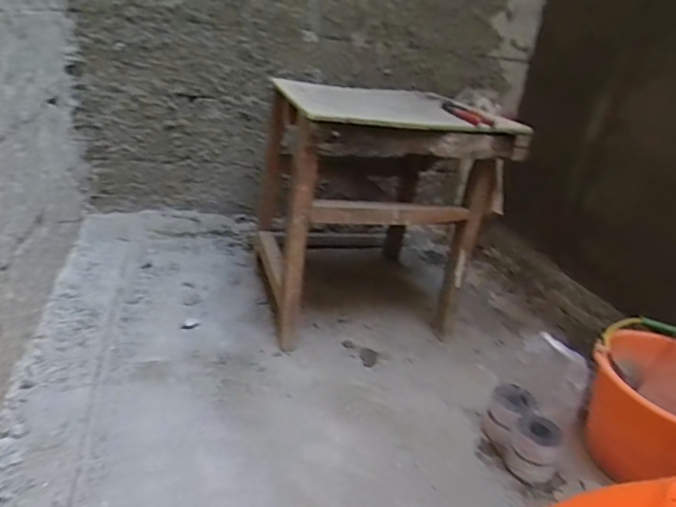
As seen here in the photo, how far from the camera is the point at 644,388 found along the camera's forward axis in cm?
112.0

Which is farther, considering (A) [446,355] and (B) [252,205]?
(B) [252,205]

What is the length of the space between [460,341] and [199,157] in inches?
37.92

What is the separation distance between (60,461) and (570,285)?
4.606ft

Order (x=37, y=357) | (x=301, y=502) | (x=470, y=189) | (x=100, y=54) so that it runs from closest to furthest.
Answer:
(x=301, y=502)
(x=37, y=357)
(x=470, y=189)
(x=100, y=54)

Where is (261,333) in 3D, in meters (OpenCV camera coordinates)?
(-0.192, 0.200, 1.230)

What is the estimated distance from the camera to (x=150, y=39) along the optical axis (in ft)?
4.552

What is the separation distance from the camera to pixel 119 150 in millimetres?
1485

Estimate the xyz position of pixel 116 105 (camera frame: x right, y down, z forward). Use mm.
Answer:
(-641, -429, 1429)

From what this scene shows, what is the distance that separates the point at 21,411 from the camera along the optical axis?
813 mm

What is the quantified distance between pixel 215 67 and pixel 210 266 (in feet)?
1.958

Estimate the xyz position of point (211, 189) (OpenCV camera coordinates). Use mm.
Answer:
(-414, -209, 1611)

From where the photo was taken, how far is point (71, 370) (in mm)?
938

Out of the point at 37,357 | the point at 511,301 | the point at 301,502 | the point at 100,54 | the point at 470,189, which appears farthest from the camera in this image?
the point at 511,301

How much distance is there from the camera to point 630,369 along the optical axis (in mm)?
1099

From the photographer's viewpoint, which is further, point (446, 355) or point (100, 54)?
point (100, 54)

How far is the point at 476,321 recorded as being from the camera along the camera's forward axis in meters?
1.411

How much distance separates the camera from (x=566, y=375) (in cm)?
85.0

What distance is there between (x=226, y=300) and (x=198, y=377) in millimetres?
338

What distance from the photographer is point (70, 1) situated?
4.218 feet

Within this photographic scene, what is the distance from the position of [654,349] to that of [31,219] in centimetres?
133.2

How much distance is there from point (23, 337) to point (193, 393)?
33.3 cm

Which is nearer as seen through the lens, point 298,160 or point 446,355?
point 298,160
